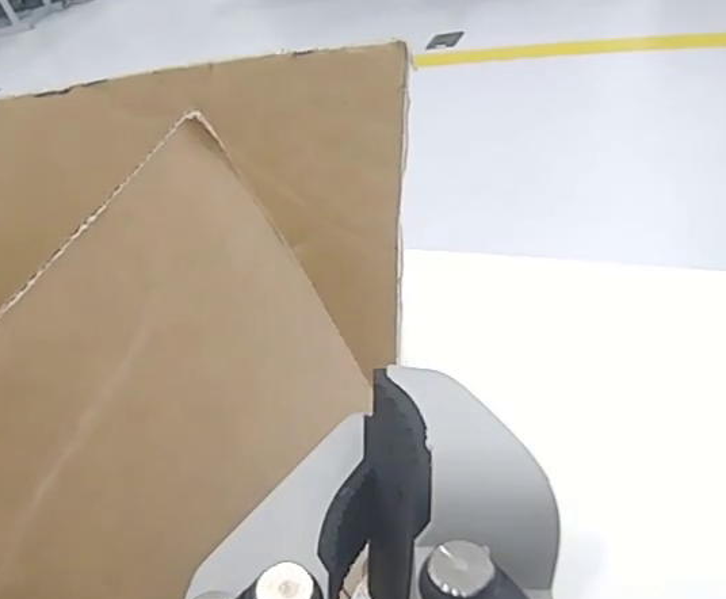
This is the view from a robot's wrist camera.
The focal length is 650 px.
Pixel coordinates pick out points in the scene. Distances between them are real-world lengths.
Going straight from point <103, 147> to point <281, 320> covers 149 millimetres.
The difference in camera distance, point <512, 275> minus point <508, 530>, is 409 millimetres.
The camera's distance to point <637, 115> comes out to 1798 millimetres.
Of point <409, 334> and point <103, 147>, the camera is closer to point <103, 147>.
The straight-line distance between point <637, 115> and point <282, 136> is 1791 millimetres.
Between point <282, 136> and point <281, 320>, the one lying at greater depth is point <282, 136>.
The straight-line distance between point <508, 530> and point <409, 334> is 397 millimetres.
